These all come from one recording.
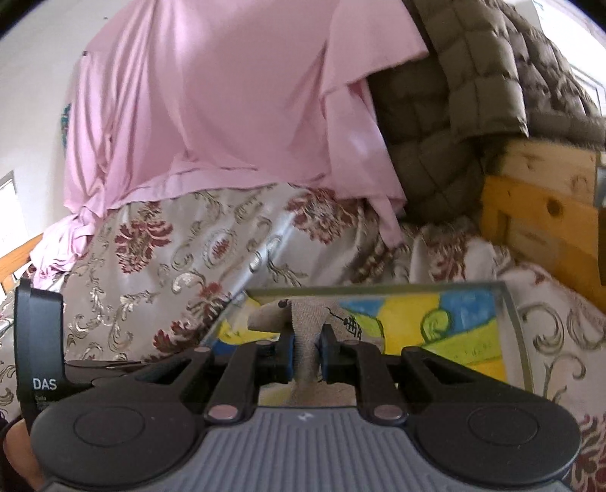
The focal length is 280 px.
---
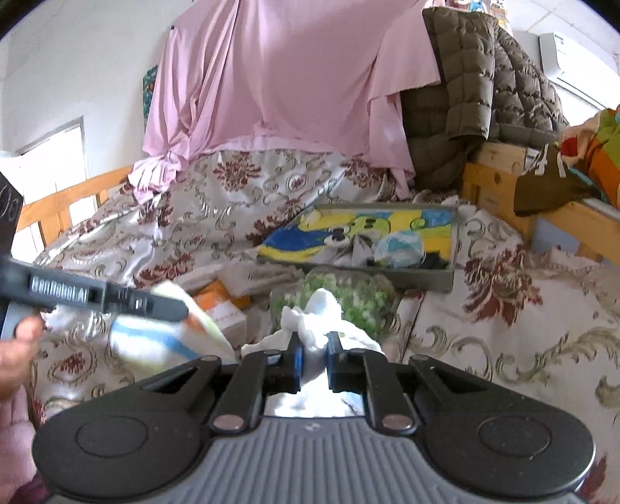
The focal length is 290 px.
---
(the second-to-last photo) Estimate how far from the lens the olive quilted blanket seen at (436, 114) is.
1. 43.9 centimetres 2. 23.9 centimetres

1. 43.9 centimetres

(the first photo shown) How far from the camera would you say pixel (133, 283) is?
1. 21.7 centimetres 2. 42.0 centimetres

2. 42.0 centimetres

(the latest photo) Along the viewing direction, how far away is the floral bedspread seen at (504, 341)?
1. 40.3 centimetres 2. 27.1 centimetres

2. 27.1 centimetres

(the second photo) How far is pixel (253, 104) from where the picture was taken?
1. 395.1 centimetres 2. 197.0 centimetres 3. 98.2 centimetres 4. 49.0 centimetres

3. 98.2 centimetres

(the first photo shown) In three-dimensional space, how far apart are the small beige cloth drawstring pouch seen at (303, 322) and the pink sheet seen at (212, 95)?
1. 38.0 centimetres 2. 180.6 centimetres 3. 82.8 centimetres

3. 82.8 centimetres

